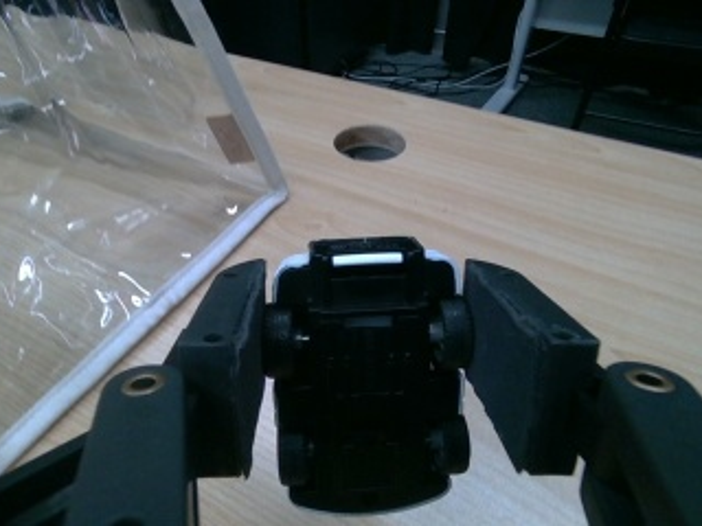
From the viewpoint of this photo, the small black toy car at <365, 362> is 9 cm away.
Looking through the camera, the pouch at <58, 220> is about 26 cm away.
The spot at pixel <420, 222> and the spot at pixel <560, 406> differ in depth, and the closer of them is the spot at pixel <560, 406>.
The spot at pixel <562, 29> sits 158 cm from the camera.
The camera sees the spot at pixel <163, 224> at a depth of 26 cm.
